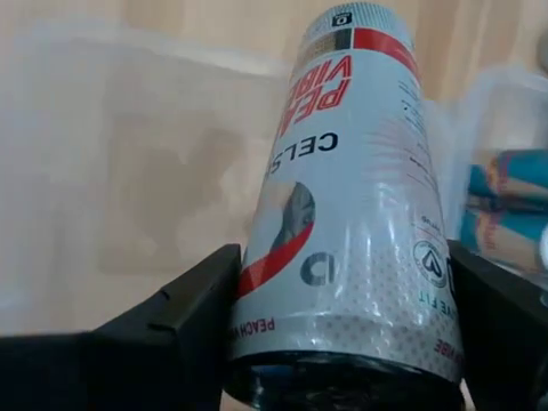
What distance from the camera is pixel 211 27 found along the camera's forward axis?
33.2cm

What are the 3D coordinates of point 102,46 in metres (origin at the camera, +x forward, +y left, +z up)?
(0.311, 0.139, 0.130)

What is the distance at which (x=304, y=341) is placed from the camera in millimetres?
70

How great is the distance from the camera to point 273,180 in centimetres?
10.4

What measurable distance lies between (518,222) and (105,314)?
1.270 ft

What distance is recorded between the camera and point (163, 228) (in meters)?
0.339

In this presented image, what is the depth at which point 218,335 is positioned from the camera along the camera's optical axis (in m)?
0.082

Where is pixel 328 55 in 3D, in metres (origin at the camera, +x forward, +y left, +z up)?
(0.125, -0.019, 0.052)

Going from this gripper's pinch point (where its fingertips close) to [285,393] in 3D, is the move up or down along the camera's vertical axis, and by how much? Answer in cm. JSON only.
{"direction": "down", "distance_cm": 2.5}

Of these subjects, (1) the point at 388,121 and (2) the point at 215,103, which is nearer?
(1) the point at 388,121

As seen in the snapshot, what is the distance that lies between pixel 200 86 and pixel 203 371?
29.9cm

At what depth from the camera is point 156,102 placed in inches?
12.86

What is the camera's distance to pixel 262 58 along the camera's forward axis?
1.136 ft

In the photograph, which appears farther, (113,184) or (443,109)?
(443,109)

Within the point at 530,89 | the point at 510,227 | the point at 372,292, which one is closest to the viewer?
the point at 372,292

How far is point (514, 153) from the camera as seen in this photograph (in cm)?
34.8

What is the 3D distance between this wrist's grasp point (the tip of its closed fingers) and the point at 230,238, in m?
0.255

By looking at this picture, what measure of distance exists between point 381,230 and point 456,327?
28 millimetres

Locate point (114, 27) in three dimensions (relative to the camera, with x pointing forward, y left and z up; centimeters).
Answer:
(31.2, 13.0, 14.6)

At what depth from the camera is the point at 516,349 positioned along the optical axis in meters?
0.069

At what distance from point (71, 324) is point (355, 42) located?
0.325 m

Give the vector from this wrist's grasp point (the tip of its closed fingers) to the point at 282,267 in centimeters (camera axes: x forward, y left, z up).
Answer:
(-2.5, 1.8, 0.4)

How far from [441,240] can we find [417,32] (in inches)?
14.65

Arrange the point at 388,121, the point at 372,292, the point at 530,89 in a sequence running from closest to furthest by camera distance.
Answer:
the point at 372,292 → the point at 388,121 → the point at 530,89

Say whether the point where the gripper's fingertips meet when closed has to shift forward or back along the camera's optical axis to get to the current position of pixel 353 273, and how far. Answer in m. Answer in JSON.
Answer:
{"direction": "back", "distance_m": 0.032}

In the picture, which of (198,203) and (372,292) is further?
(198,203)
